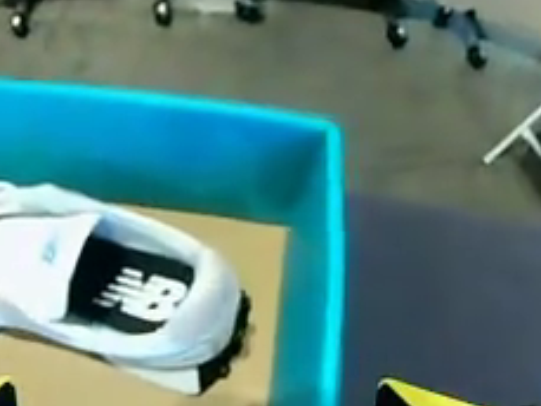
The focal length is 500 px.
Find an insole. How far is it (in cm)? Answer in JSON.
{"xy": [126, 289], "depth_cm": 32.7}
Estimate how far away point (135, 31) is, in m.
1.58
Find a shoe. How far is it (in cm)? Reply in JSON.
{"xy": [27, 286], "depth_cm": 26.2}
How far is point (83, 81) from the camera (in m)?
1.48
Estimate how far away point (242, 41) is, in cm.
157.6
